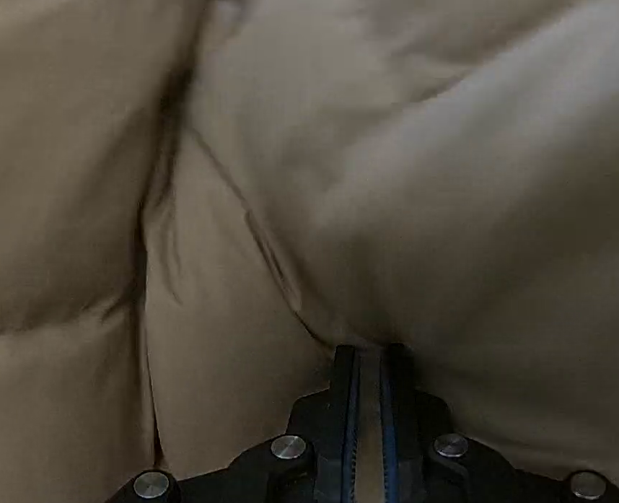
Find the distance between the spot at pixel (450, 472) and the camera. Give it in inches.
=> 2.5
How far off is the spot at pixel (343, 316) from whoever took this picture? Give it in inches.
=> 4.1
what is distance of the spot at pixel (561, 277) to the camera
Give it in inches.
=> 2.9
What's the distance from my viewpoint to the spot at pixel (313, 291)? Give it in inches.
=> 4.2
